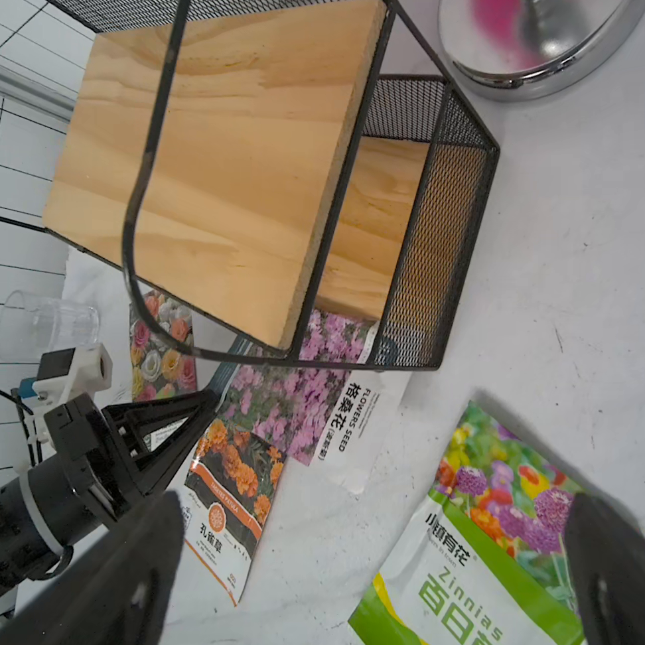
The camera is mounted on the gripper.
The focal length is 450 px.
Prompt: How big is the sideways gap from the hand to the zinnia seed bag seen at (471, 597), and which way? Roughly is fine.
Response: Close to 6 centimeters to the right.

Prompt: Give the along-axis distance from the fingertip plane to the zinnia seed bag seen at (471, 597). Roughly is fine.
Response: 10 centimeters.

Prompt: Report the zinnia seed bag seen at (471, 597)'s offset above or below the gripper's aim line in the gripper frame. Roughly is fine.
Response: Move the gripper 21 centimeters down.

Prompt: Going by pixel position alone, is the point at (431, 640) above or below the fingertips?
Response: In the picture, the point at (431, 640) is below the fingertips.

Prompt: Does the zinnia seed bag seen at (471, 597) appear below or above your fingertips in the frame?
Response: In the frame, the zinnia seed bag seen at (471, 597) is below the fingertips.

